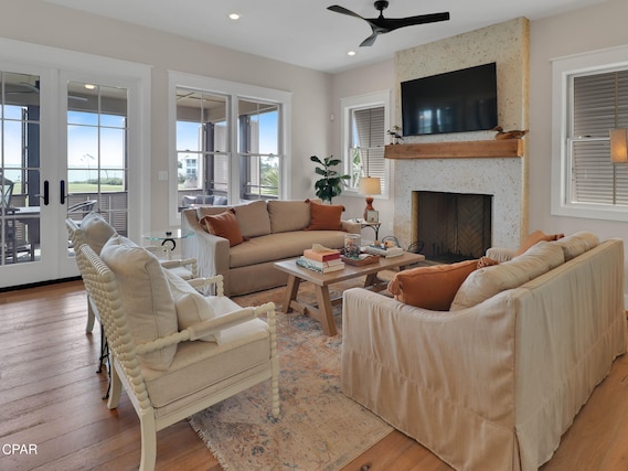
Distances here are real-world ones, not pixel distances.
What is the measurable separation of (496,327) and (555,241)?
124cm

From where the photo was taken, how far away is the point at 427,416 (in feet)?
5.96

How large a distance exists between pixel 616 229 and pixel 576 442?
2.79m

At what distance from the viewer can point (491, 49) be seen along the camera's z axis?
458 cm

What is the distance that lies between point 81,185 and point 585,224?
17.7 feet

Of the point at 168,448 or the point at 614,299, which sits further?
the point at 614,299

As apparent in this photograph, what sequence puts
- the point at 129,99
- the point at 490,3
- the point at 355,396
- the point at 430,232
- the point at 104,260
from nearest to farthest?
the point at 104,260 < the point at 355,396 < the point at 490,3 < the point at 129,99 < the point at 430,232

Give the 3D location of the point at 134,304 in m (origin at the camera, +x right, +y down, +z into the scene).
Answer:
(-0.69, 0.27, 1.56)

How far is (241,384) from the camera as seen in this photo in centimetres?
194

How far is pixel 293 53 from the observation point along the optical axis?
18.7 feet

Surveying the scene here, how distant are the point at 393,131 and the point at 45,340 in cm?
466

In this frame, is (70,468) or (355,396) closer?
(70,468)

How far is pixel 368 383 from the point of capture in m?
2.11

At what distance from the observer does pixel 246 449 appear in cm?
183

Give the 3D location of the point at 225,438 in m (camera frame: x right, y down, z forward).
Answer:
(-0.41, 0.95, 1.90)

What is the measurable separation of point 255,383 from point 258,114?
16.2 ft

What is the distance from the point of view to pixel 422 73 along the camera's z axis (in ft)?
17.3

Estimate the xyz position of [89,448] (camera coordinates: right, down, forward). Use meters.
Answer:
(-1.01, 0.96, 1.83)

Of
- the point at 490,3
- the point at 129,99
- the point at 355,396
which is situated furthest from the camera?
the point at 129,99

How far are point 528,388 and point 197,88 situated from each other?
509cm

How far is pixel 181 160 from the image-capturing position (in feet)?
17.6

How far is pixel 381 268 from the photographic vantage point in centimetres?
343

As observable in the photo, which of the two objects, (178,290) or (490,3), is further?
(490,3)
